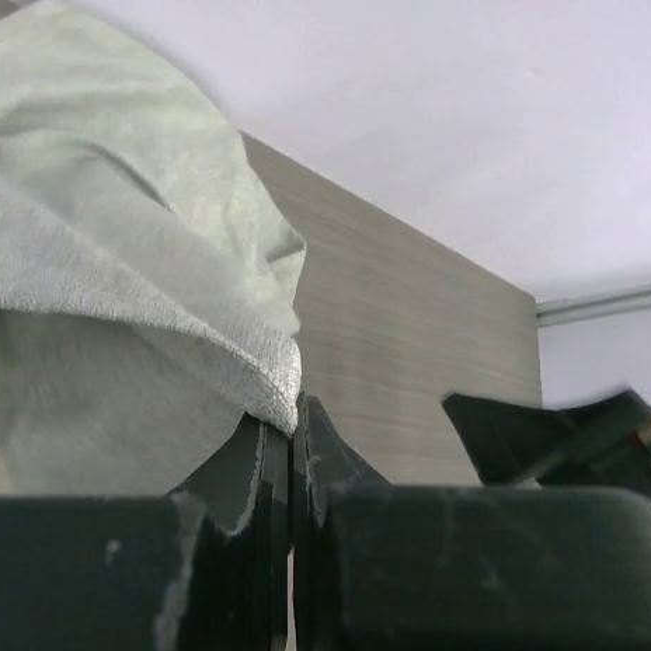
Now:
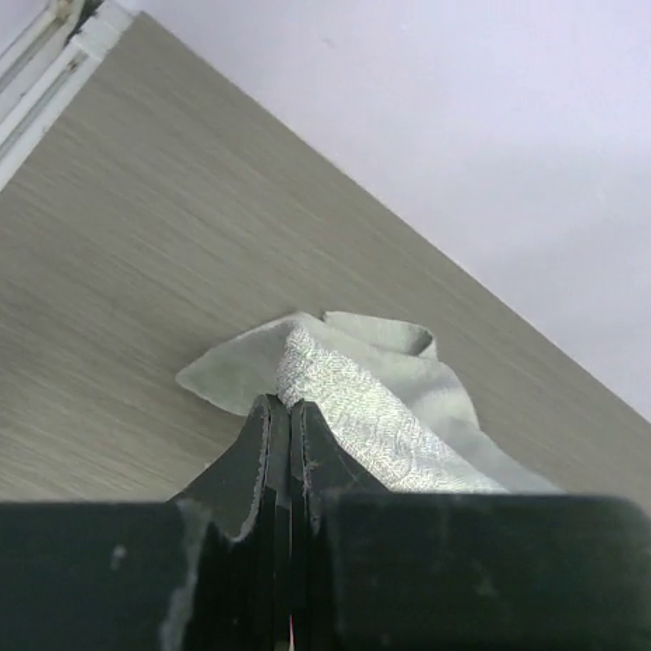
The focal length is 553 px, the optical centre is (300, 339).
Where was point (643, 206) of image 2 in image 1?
out of view
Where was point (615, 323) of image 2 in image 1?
[419, 152]
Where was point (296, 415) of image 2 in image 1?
on the gripper
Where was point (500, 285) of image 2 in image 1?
[256, 120]
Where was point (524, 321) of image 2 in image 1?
[304, 169]
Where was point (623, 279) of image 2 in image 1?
[419, 86]
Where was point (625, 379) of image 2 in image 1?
[443, 221]
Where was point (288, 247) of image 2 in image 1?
out of view
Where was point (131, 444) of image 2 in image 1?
out of view
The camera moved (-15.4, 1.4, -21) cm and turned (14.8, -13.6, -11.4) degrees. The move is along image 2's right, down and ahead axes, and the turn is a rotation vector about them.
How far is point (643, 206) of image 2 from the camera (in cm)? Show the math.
Same point in image 1: out of view, so can't triangulate
Depth by eye ≈ 54.2 cm
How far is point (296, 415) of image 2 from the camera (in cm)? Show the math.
Same point in image 1: it moves with the camera, so can't triangulate
Depth by eye ≈ 12.3 cm
